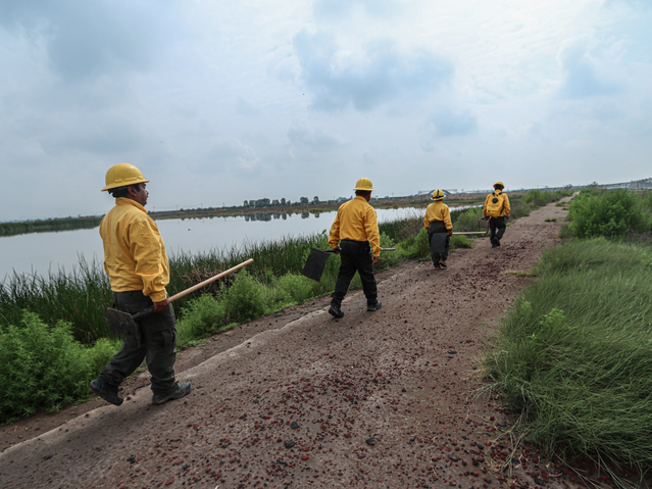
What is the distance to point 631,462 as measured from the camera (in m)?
2.07

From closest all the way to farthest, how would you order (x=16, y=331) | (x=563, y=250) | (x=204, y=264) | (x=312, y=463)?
(x=312, y=463), (x=16, y=331), (x=563, y=250), (x=204, y=264)

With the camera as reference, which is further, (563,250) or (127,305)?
(563,250)

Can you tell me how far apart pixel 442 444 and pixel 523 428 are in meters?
0.63

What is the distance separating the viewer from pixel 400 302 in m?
5.90

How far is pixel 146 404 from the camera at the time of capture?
10.5ft

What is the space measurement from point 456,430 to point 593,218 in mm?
9563

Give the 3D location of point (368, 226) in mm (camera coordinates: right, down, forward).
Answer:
(668, -282, 5235)

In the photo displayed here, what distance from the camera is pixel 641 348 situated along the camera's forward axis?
2689mm

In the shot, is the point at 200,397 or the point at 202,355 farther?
the point at 202,355

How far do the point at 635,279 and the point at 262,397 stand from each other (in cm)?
472

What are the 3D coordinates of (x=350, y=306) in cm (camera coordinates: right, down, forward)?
(44, 115, 611)

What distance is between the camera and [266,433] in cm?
259

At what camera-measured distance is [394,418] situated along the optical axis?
271 cm

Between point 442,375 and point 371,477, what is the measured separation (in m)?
1.48

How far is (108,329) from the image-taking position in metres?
5.60

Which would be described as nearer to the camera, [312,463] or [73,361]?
[312,463]

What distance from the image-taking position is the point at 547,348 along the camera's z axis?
2.93 metres

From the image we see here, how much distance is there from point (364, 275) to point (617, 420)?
140 inches

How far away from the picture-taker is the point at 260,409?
2921 mm

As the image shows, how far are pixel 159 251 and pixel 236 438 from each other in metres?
1.71

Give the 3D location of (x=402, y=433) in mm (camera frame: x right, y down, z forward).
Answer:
(578, 1434, 2529)

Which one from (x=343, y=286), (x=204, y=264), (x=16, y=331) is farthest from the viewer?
(x=204, y=264)
